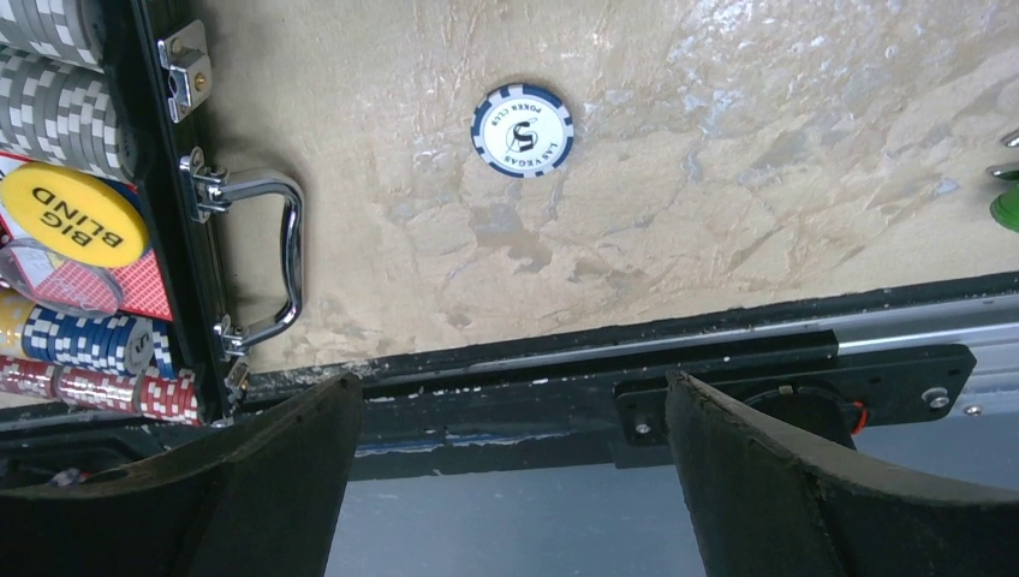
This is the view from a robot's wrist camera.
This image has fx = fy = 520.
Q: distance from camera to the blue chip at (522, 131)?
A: 0.207 m
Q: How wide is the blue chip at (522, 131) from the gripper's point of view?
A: 0.040 m
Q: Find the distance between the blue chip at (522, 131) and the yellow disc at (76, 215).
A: 0.180 m
